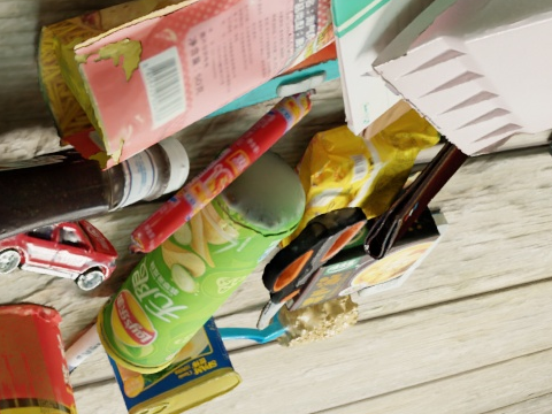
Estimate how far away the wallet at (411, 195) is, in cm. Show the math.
Edges: (459, 149), (366, 252)
Actual size across the line of sight ≈ 10.2 cm
Apparent size = √((459 - 366)² + (252 - 149)²) = 139 px
Focal length ≈ 1060 px
Depth = focal length · actual size / apparent size = 1060 · 10.2 / 139 = 77.8 cm
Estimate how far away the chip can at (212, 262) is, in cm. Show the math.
Edges: (289, 165), (112, 357)
Actual size across the line of sight ≈ 18.8 cm
Apparent size = √((289 - 112)² + (357 - 165)²) = 261 px
Depth = focal length · actual size / apparent size = 1060 · 18.8 / 261 = 76.4 cm
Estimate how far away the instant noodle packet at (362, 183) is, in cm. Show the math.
Edges: (282, 244), (436, 131)
Actual size across the line of sight ≈ 13.7 cm
Apparent size = √((436 - 282)² + (244 - 131)²) = 191 px
Depth = focal length · actual size / apparent size = 1060 · 13.7 / 191 = 76.0 cm
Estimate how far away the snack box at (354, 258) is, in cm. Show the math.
Edges: (287, 308), (443, 215)
Actual size across the line of sight ≈ 15.3 cm
Apparent size = √((443 - 287)² + (308 - 215)²) = 182 px
Depth = focal length · actual size / apparent size = 1060 · 15.3 / 182 = 89.1 cm
